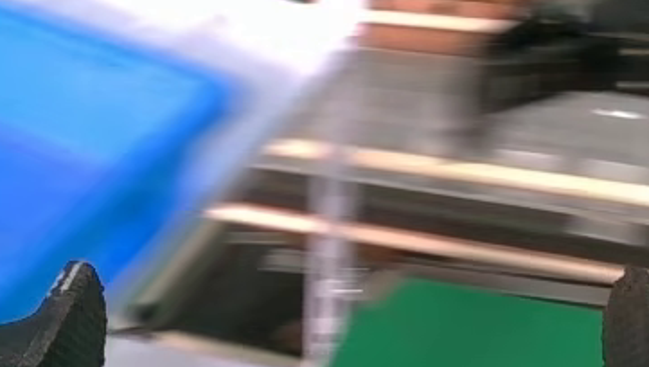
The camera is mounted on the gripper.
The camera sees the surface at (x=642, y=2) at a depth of 47.8 cm.
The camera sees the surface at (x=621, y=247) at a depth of 98.8 cm.
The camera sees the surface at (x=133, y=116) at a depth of 40.4 cm.
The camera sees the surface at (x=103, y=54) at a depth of 39.8 cm.
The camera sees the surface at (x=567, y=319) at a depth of 77.6 cm.
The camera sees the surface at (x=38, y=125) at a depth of 41.7 cm.
